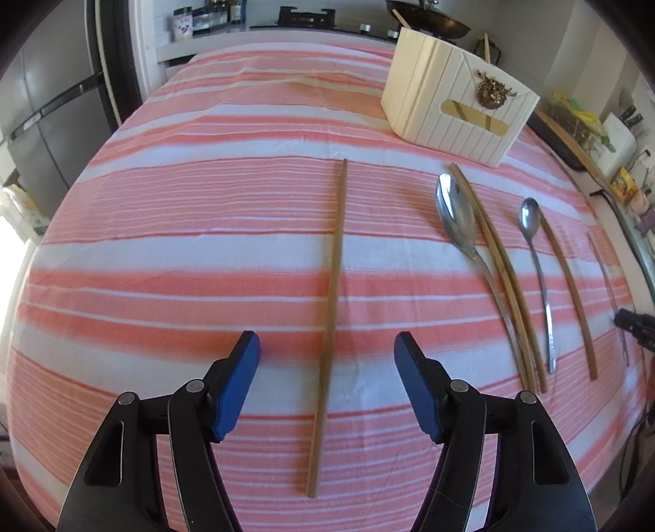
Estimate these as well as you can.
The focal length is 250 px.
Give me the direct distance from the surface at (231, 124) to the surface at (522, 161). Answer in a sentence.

A string stretched from the surface at (231, 124) to the surface at (522, 161) would measure 428 millimetres.

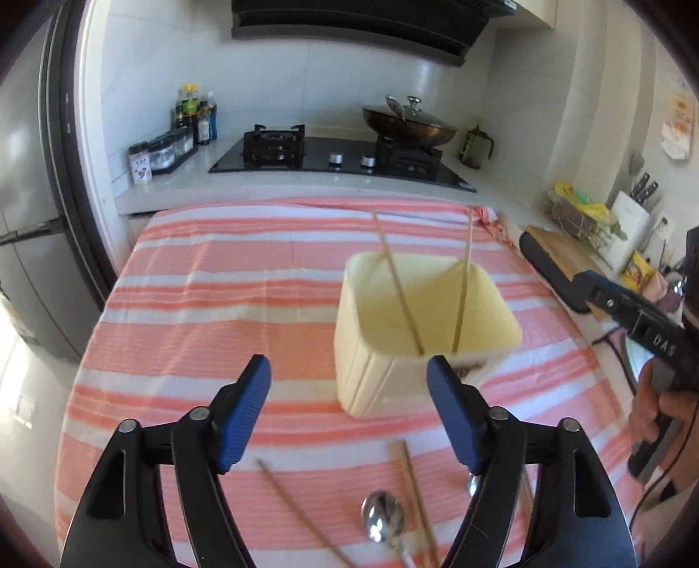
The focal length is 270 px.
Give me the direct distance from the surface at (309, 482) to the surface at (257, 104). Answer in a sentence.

A string stretched from the surface at (309, 482) to the surface at (257, 104) would measure 1134 millimetres.

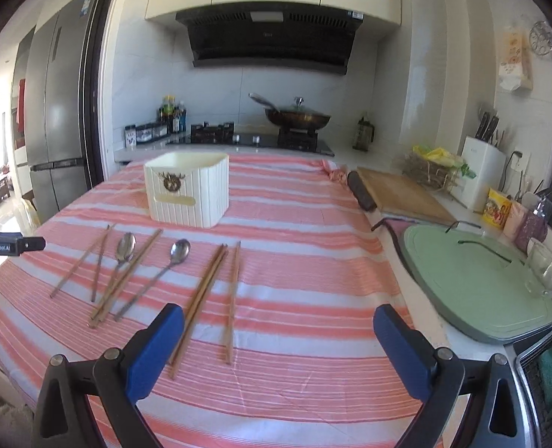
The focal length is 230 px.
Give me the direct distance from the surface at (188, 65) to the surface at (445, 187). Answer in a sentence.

A string stretched from the surface at (188, 65) to the surface at (445, 187) would measure 1514 millimetres.

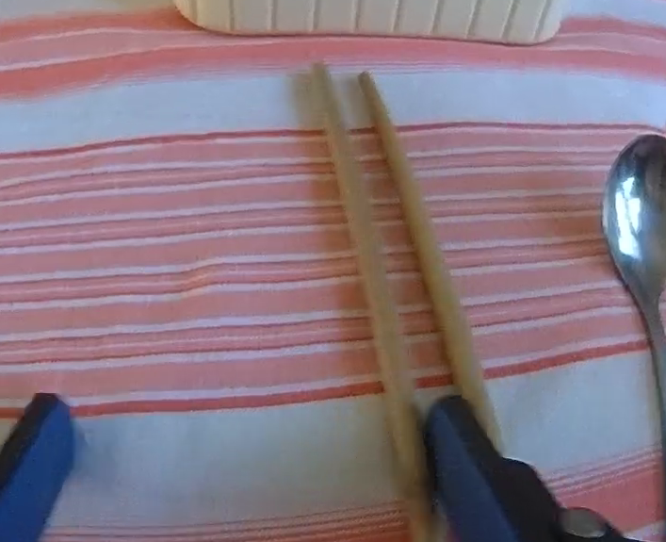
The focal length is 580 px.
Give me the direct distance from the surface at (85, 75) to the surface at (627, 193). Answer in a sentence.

A string stretched from the surface at (85, 75) to the surface at (627, 193) would measure 170 millimetres.

